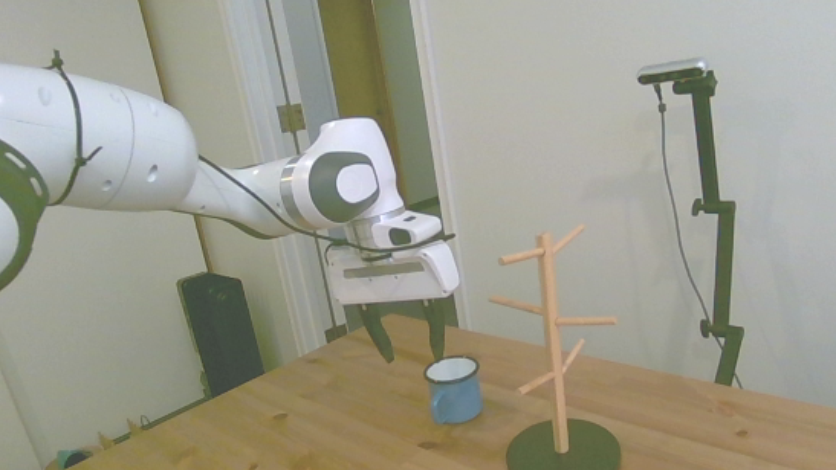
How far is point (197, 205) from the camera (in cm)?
67.4
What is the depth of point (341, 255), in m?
0.855
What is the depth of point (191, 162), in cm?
54.7
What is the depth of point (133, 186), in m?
0.506
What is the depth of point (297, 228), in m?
0.736
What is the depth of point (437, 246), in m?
0.792
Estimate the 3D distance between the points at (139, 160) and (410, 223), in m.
0.350
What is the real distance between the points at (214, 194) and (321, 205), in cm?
12.4
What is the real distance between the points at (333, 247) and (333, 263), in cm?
2.7
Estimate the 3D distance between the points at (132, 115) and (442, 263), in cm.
39.4
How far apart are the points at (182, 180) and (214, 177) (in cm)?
16.3
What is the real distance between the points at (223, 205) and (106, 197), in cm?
20.0
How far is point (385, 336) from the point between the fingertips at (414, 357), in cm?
5.4
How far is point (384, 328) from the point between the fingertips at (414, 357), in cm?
6.2
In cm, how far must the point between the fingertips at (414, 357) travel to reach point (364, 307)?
10.3
